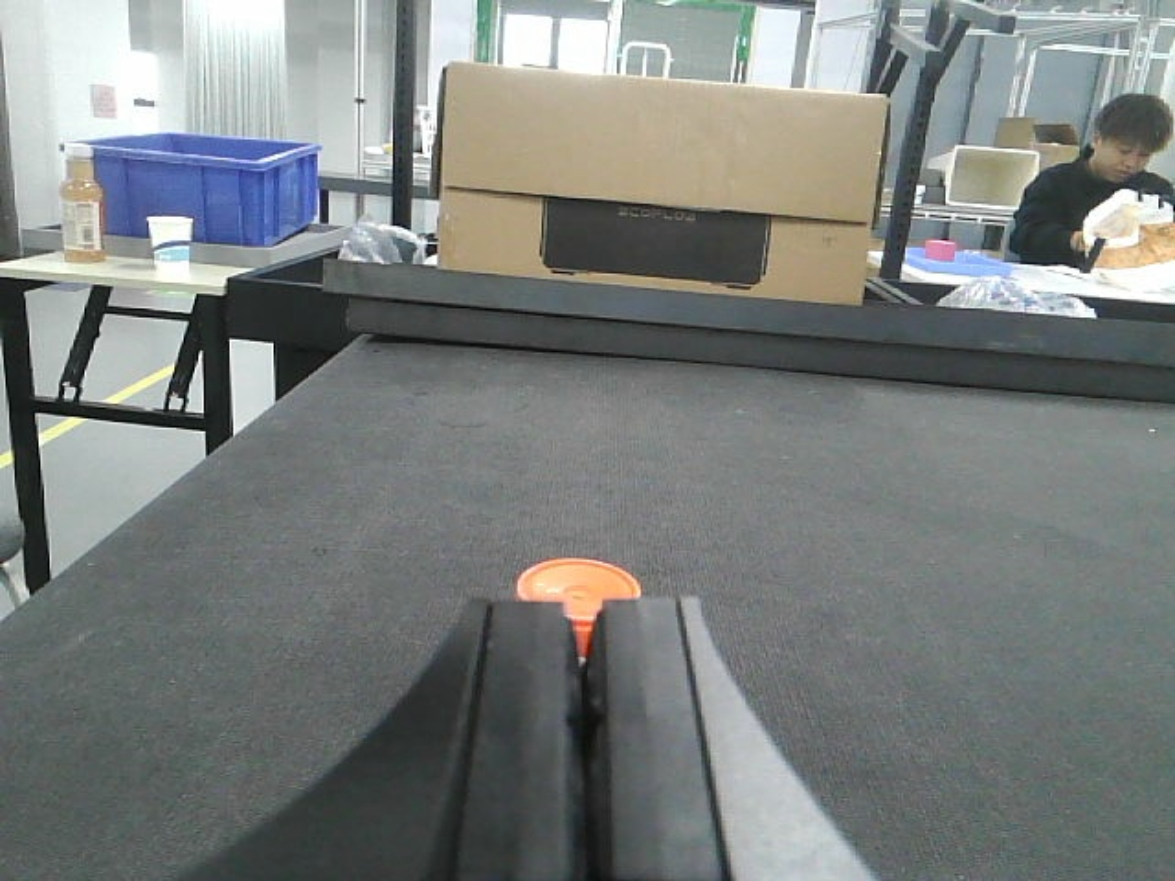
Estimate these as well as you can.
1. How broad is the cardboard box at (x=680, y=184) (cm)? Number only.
20.4
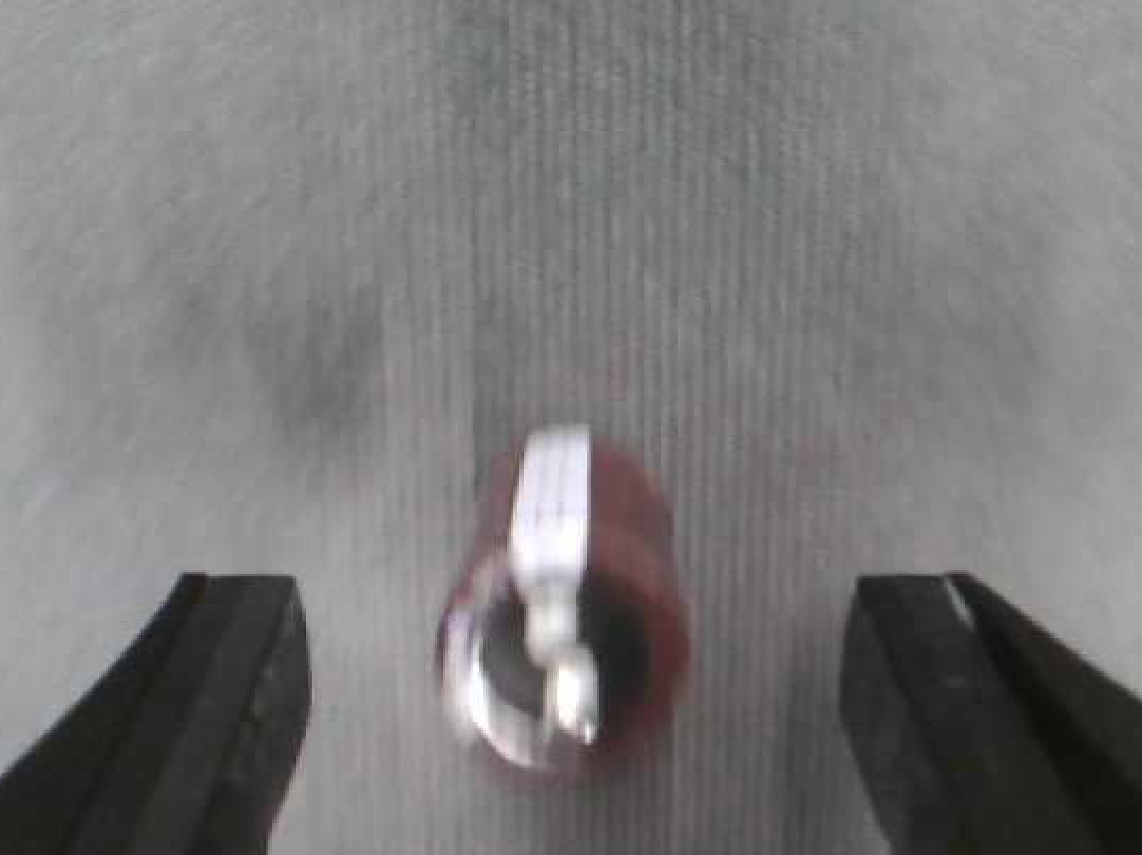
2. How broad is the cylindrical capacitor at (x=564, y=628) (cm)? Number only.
2.6
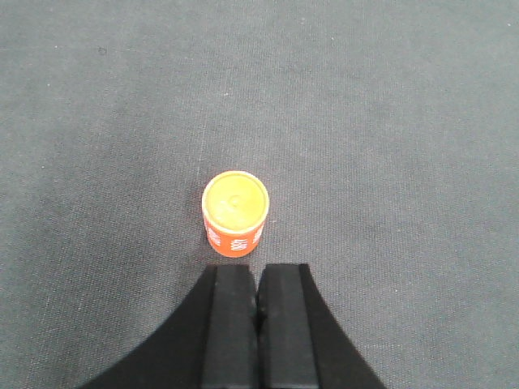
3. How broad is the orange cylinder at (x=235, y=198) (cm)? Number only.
4.2
